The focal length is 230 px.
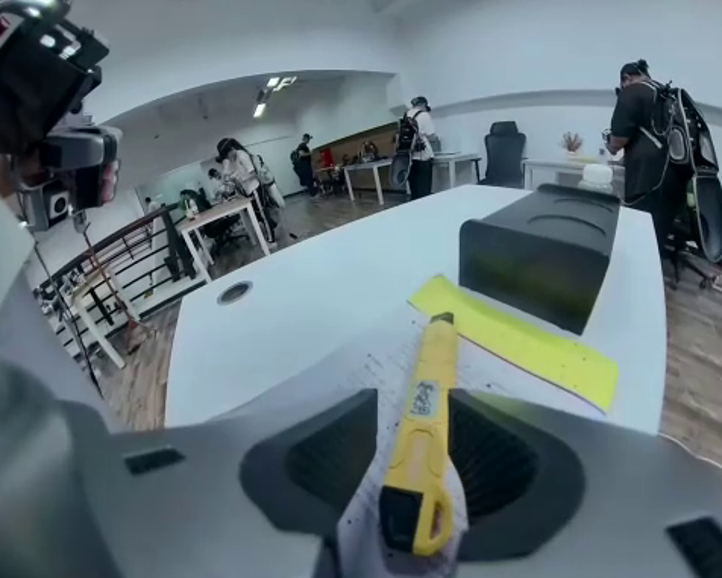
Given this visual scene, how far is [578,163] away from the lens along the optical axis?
3.667 feet

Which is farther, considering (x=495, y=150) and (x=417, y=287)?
(x=495, y=150)

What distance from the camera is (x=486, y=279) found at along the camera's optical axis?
21.2cm

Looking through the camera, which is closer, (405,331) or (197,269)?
(405,331)

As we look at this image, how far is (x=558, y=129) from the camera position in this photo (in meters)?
1.582

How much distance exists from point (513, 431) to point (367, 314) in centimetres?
19.5

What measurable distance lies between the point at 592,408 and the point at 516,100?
128.69 inches

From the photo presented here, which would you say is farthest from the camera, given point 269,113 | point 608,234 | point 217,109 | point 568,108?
point 269,113

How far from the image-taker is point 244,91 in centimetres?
453.8

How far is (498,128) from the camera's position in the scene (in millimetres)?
2036

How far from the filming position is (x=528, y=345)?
14.1cm

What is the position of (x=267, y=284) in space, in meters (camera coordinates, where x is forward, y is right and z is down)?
(0.371, -0.152, -0.007)

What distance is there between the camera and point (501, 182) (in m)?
2.190

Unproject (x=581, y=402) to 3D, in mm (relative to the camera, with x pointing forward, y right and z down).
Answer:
(95, 133, 75)

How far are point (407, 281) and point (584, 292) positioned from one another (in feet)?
0.645

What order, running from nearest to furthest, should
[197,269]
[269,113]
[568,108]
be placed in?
[568,108], [197,269], [269,113]

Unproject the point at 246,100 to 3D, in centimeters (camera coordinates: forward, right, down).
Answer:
(467.7, -313.2, -465.5)

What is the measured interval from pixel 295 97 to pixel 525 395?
754.5cm

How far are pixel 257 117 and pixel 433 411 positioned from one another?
721.6cm

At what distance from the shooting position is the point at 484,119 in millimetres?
2236

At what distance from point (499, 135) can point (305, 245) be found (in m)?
2.896

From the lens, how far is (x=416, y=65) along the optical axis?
96.38 inches

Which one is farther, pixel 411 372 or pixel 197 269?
pixel 197 269
